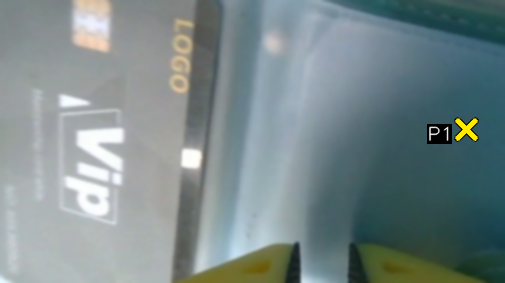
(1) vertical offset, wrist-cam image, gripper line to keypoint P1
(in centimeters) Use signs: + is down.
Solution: -3.0
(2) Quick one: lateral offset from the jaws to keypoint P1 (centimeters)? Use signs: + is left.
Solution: -2.6
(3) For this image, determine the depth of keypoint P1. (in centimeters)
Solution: 8.3
